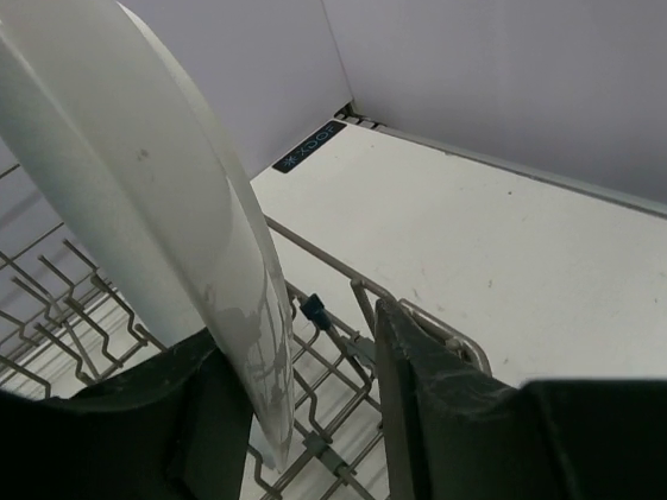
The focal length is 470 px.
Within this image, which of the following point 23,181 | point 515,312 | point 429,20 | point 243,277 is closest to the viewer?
point 243,277

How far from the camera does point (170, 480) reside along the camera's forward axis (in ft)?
0.259

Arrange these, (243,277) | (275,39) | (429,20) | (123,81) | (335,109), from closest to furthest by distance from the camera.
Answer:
(123,81) < (243,277) < (429,20) < (275,39) < (335,109)

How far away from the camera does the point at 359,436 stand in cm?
31.2

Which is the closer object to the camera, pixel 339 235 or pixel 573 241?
pixel 573 241

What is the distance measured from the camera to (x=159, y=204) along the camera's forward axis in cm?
8.1

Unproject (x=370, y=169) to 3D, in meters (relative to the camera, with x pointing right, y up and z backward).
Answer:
(0.042, 0.091, -0.531)

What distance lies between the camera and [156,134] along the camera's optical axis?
83 millimetres

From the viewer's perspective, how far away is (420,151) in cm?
52.3

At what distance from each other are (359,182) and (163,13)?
10.22 inches

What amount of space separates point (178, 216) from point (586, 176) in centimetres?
46.3

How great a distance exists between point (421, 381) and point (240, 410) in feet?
0.209

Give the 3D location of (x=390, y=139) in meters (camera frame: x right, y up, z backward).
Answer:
(0.068, 0.132, -0.559)

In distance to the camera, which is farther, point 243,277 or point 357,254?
point 357,254

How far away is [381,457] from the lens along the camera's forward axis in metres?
0.299

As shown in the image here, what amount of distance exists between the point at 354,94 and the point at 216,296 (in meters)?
0.595

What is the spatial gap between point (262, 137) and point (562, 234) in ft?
1.210

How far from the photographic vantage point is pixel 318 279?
0.437 m

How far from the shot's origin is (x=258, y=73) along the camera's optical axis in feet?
1.805

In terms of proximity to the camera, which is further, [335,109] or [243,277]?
[335,109]

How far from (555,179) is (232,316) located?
426 mm

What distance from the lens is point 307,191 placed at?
53.7cm

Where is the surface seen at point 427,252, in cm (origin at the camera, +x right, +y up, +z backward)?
(8.4, -0.2, -41.7)
